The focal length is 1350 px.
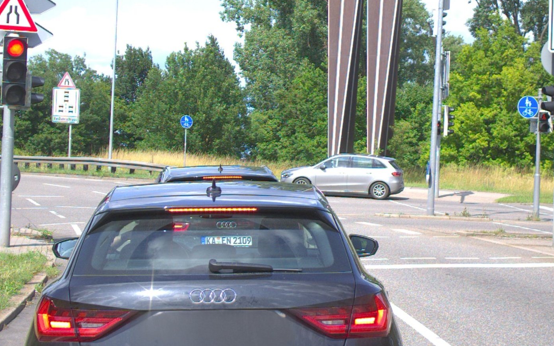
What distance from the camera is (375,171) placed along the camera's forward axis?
47.2m

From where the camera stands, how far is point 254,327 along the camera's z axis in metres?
5.80

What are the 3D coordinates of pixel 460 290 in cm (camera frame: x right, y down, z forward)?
(211, 135, 1561)

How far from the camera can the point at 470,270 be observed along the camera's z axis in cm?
1830

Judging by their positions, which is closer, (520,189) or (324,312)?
(324,312)

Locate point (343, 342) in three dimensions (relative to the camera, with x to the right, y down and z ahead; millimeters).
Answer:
(281, 711, 5714)

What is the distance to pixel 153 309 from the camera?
5708 mm

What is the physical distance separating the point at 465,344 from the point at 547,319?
2077mm

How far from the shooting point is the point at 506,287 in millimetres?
15985

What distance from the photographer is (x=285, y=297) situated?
5.66 metres

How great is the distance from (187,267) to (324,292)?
4.82 feet

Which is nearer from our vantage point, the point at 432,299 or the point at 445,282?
the point at 432,299

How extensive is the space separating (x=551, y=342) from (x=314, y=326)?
622cm

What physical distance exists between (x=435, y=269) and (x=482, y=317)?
5.40 metres

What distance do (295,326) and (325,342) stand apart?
16cm

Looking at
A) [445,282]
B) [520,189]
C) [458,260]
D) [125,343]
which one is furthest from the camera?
[520,189]

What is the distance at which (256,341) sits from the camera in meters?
5.84

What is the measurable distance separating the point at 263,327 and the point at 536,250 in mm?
16999

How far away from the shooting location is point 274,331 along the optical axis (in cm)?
581

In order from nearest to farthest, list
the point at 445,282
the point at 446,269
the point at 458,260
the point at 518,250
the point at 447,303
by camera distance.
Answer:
the point at 447,303
the point at 445,282
the point at 446,269
the point at 458,260
the point at 518,250

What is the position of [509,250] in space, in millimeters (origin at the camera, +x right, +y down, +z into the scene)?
(3818, 1256, 22262)

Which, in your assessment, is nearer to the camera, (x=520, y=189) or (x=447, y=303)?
(x=447, y=303)

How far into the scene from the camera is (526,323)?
12.8m
